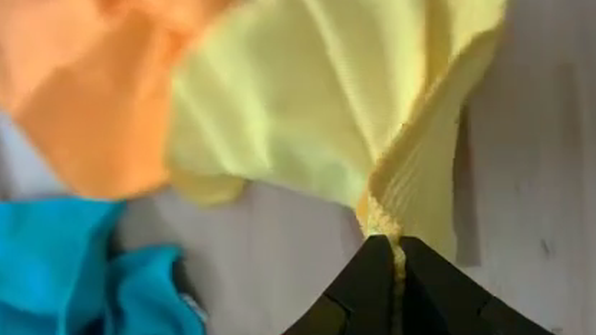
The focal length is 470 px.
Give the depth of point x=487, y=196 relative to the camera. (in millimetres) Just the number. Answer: 264
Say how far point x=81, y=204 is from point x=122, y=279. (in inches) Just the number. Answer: 2.6
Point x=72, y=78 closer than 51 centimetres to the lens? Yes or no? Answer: Yes.
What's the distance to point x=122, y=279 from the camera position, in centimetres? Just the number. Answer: 37.0
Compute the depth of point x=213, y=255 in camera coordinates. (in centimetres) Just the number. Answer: 35.2
